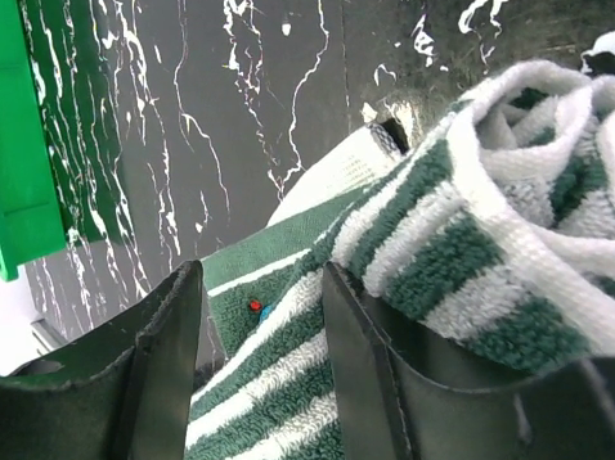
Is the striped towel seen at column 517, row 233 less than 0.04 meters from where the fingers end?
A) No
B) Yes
A
